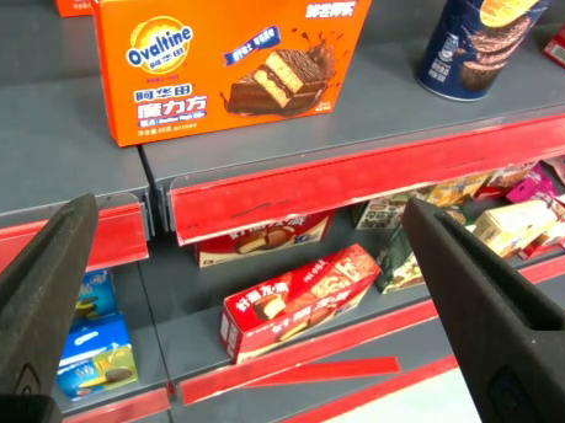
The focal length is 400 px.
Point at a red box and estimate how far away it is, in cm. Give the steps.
Position in the image: (288, 305)
Edge pixels: (220, 335), (378, 270)
Size in the image = sqrt((378 - 220)^2 + (335 - 270)^2) = 171 px
Physical size ≈ 24.5 cm
Depth = focal length * physical size / size in the image = 400 * 24.5 / 171 = 57.3 cm
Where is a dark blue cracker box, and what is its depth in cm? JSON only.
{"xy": [96, 363], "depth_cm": 48.2}
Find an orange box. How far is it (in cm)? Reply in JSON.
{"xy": [217, 65], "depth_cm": 25.2}
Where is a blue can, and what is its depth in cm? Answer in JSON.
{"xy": [481, 28], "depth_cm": 29.7}
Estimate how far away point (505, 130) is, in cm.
32.5
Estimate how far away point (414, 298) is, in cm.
67.9
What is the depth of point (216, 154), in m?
0.28
